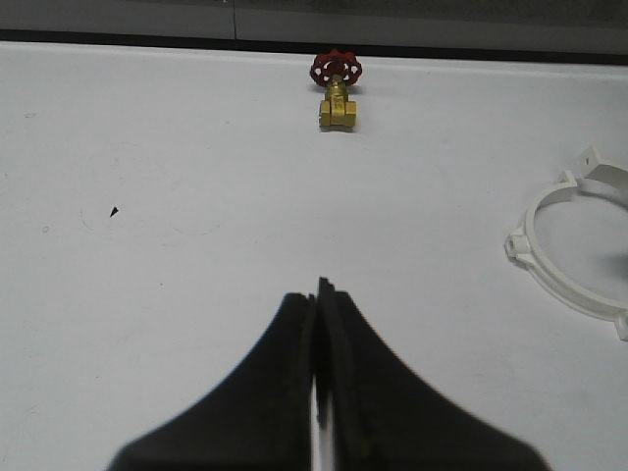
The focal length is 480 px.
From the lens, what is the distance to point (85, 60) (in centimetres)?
51.2

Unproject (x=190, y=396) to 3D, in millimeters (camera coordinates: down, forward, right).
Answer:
(117, 309, -79)

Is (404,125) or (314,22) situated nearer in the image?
(404,125)

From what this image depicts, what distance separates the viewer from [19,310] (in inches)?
13.32

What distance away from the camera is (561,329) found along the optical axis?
0.355 meters

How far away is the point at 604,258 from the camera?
1.301 feet

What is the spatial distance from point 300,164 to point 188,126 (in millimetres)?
116

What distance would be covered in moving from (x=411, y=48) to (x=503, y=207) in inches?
9.12

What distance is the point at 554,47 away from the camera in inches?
21.92

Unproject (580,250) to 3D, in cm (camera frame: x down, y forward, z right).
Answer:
(3.0, 40.0, 21.9)

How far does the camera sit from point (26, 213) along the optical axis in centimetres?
38.9

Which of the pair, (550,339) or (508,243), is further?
(508,243)

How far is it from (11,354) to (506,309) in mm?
347

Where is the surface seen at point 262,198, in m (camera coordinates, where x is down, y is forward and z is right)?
(-0.013, 0.414, -0.045)

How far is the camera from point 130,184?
413 millimetres

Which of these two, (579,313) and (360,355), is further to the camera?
(579,313)

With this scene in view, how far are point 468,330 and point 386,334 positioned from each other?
0.198 feet

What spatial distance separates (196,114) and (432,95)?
0.246 metres

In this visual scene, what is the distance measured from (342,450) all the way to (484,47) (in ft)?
1.867

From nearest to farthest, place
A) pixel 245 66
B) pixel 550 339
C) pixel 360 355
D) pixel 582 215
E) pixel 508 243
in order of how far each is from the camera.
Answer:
pixel 360 355
pixel 550 339
pixel 508 243
pixel 582 215
pixel 245 66

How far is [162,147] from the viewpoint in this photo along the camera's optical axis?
443 millimetres

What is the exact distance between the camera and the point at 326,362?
0.098 m

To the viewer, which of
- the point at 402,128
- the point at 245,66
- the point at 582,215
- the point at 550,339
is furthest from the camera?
the point at 245,66
